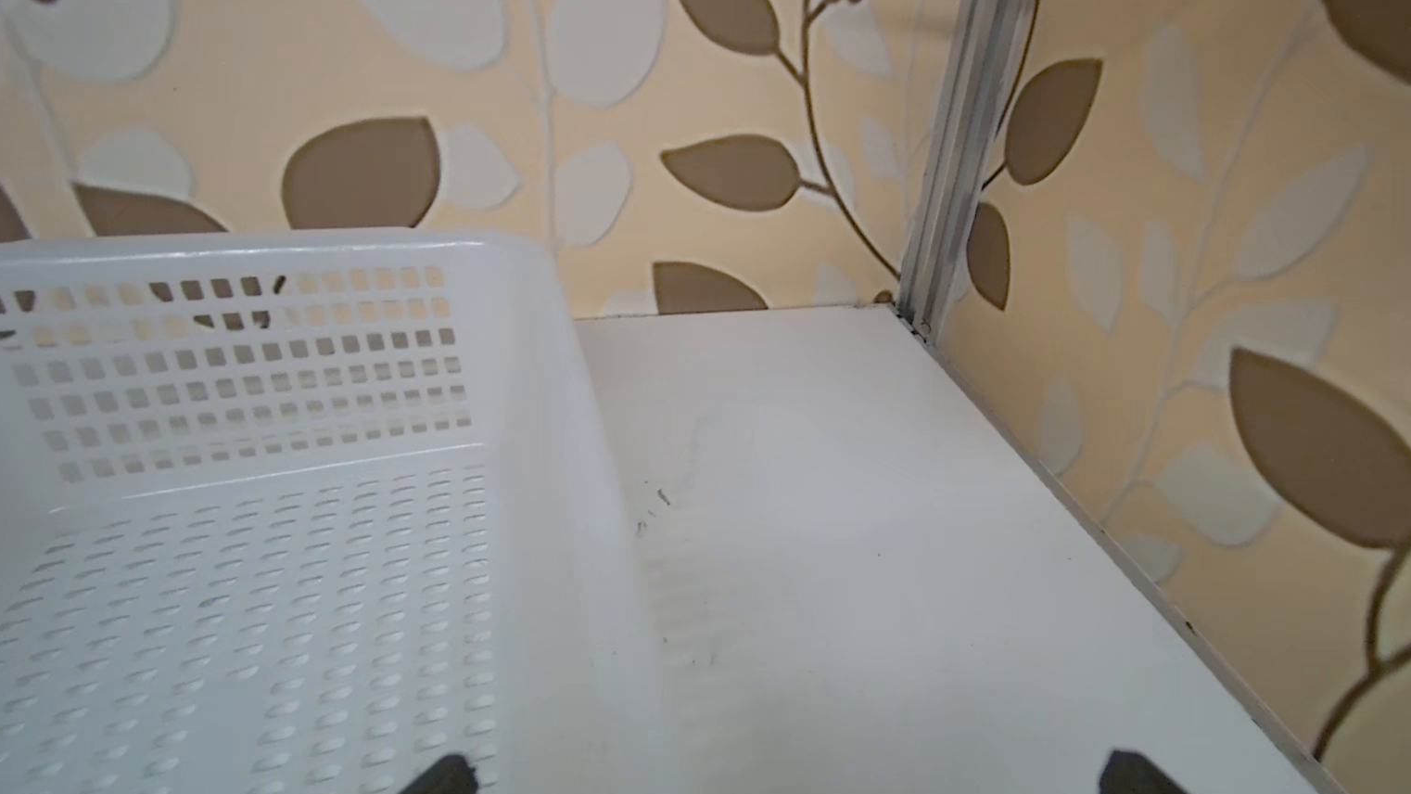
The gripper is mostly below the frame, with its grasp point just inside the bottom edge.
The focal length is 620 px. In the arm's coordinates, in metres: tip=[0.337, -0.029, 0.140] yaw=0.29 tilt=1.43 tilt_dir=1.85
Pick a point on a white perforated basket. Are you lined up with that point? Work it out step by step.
White perforated basket: pixel (262, 250)
Spot straight below the gripper: below the picture
Offset right in the picture ≈ -0.228 m
Offset up in the picture ≈ 0.220 m
Picture right, in the arm's axes = (cos(yaw), sin(yaw)) = (cos(0.29), sin(0.29)) = (0.958, 0.286)
Picture up, in the arm's axes = (-sin(yaw), cos(yaw)) = (-0.286, 0.958)
Move = offset right × picture right + offset up × picture up = -0.228 × (0.958, 0.286) + 0.220 × (-0.286, 0.958) = (-0.281, 0.146) m
New position = tip + move = (0.337, -0.029) + (-0.281, 0.146) = (0.056, 0.117) m
Length of the move = √((-0.281)² + 0.146²) = 0.317 m
Lined up (within 0.02 m)? 0.317 ≥ 0.02, so no
